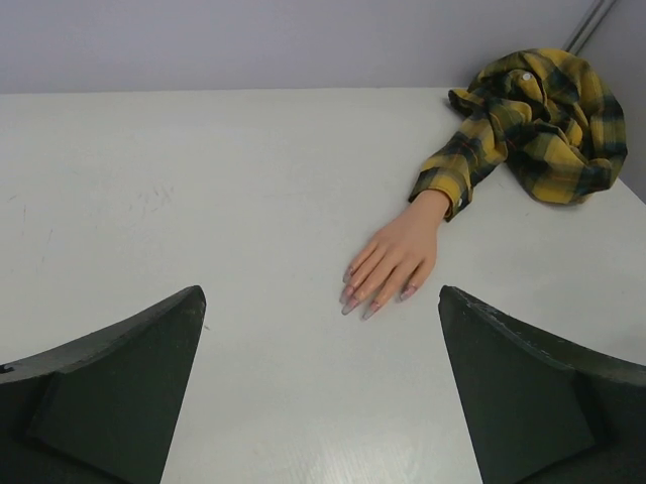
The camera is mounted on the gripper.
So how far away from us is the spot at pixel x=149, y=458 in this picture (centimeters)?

Close to 10.6 centimeters.

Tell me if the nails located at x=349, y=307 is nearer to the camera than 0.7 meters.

yep

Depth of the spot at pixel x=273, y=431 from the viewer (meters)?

I'd say 0.374 meters.

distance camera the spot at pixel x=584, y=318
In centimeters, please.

Approximately 53.3 centimeters.

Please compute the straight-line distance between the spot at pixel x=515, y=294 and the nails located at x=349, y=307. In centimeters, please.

The distance is about 23.8 centimeters.

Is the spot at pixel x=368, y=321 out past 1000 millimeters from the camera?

nope

